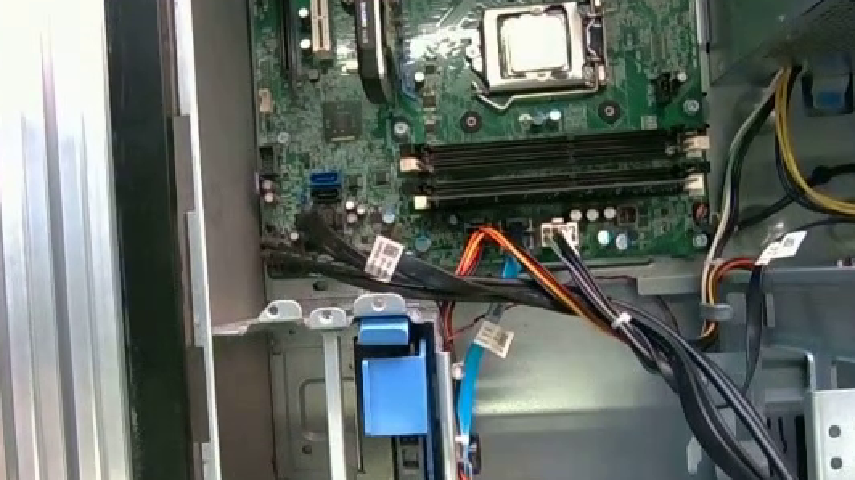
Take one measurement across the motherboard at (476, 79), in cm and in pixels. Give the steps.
True span ≈ 24.6 cm
Edges: (256, 83), (701, 75)
Span in the image = sqrt((701 - 256)^2 + (83 - 75)^2) = 445 px
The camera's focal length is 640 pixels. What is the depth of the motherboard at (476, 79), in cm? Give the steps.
Depth = focal length * true span / span in the image = 640 * 24.6 / 445 = 35.4 cm
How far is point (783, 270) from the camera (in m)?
0.27
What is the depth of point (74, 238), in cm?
39.0
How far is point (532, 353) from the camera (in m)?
0.37
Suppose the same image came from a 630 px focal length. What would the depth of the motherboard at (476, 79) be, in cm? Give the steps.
Depth = focal length * true span / span in the image = 630 * 24.6 / 445 = 34.8 cm
